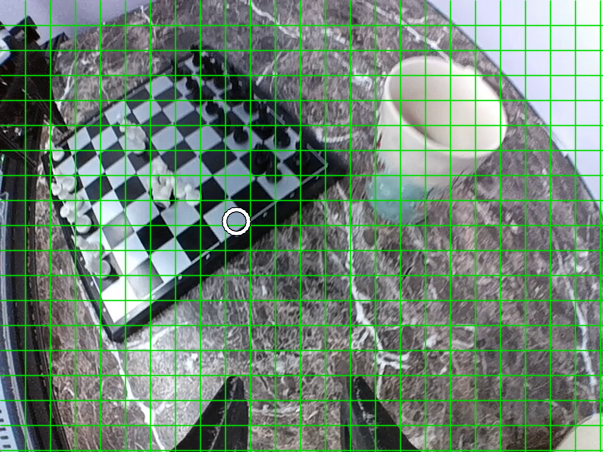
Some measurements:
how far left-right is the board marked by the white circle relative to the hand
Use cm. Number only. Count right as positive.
-5.3
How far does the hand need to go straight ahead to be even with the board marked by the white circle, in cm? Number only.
20.6
